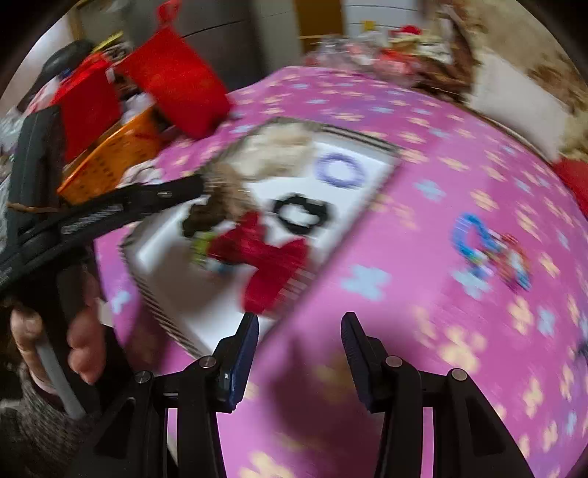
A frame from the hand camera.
(1) Please tell me the depth of the tray at pixel x=176, y=253 as seen from the camera.
Solution: 24.7 cm
(2) distance camera the red bow at pixel x=272, y=258
Solution: 20.1 cm
(3) Tell me how far into the scene pixel x=112, y=341 sits, measured from the camera.
Solution: 19.9 cm
(4) Measure the red bow at pixel x=272, y=258 to the tray at pixel x=176, y=253, straight line.
Solution: 13.2 cm
(5) Of pixel x=305, y=452 and pixel x=212, y=279, which has the smaller depth?
Solution: Pixel x=305, y=452
(6) Give the 3D distance separating pixel x=461, y=137 and pixel x=314, y=333.
Solution: 46.9 cm
(7) Depth reading at pixel x=253, y=386?
Solution: 16.6 cm
(8) I'm checking: pixel x=242, y=84 further than 60 cm from the camera?
Solution: Yes
